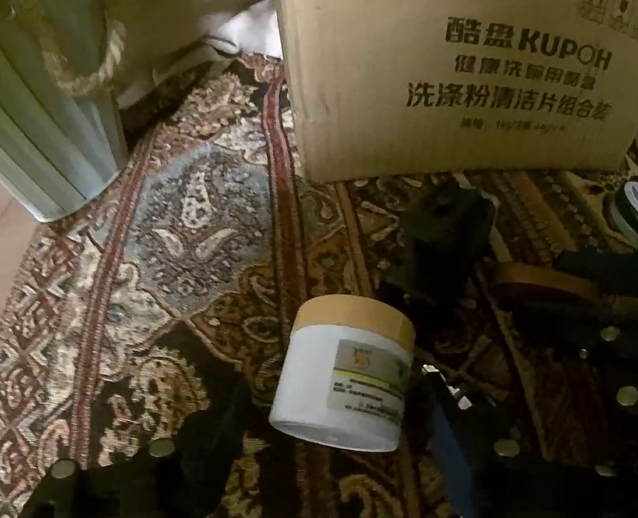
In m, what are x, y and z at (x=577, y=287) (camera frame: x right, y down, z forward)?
(0.104, 0.010, 0.118)

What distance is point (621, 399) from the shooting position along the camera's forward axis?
6.2 centimetres

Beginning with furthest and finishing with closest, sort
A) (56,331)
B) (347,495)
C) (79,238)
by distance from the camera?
1. (79,238)
2. (56,331)
3. (347,495)

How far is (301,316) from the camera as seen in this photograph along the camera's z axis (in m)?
0.109

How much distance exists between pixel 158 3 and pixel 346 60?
24.2 centimetres

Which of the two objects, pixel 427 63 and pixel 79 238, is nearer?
pixel 427 63

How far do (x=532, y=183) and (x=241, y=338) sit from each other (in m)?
0.186

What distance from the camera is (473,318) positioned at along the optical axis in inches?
5.41

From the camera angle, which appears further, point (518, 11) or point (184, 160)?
point (184, 160)

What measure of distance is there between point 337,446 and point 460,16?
17.2 centimetres

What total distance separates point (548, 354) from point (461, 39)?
140mm

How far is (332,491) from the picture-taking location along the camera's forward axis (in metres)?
0.101

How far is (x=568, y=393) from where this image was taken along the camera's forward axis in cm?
11.1

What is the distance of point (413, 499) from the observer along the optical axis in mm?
96

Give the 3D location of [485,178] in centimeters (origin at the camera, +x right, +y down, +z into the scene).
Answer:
(9.7, -4.8, 19.1)

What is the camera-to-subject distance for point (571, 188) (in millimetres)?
186

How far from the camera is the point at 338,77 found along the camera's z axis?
14.1 centimetres

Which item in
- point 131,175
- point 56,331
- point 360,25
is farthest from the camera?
point 131,175

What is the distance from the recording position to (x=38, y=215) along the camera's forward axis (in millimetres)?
202

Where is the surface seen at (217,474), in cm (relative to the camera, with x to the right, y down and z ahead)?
(-2.6, 5.2, 7.4)

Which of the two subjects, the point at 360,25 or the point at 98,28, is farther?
the point at 98,28

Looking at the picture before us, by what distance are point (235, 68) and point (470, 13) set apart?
9.88 inches

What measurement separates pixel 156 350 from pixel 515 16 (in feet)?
0.705
